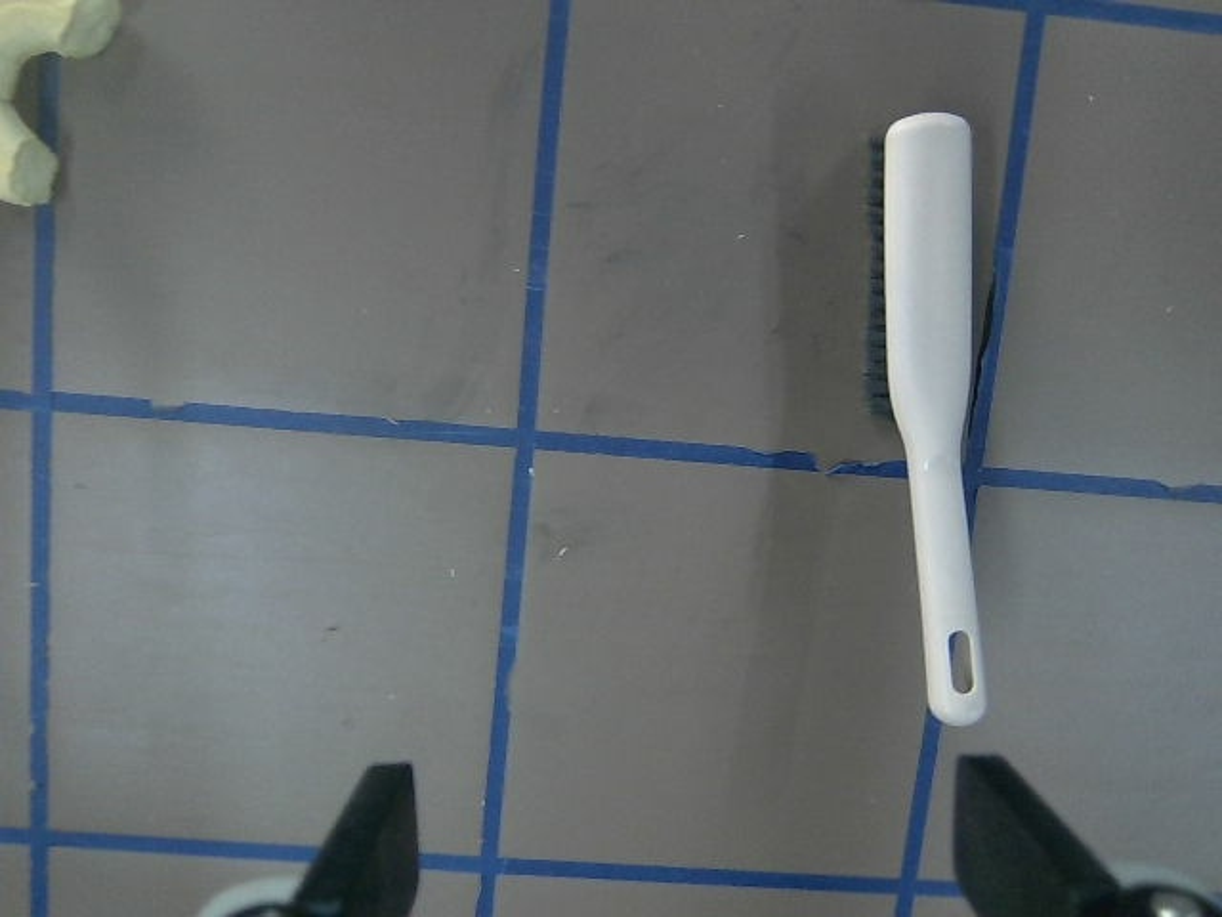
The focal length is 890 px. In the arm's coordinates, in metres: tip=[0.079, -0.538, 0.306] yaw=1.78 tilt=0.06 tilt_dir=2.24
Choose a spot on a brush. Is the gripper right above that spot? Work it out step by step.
Brush: at (927, 383)
Where the gripper would land: (613, 525)
Error right in the image ≈ 0.144 m
Error up in the image ≈ 0.072 m
Image right, in the arm's axes = (cos(yaw), sin(yaw)) = (cos(1.78), sin(1.78)) = (-0.208, 0.978)
Image up, in the arm's axes = (-sin(yaw), cos(yaw)) = (-0.978, -0.208)
Move = error right × image right + error up × image up = 0.144 × (-0.208, 0.978) + 0.072 × (-0.978, -0.208) = (-0.100, 0.126) m
Goal = tip + move = (0.079, -0.538) + (-0.100, 0.126) = (-0.021, -0.412) m
Distance to move = √((-0.100)² + 0.126²) = 0.161 m
Lined up (within 0.02 m)? 0.161 ≥ 0.02, so no
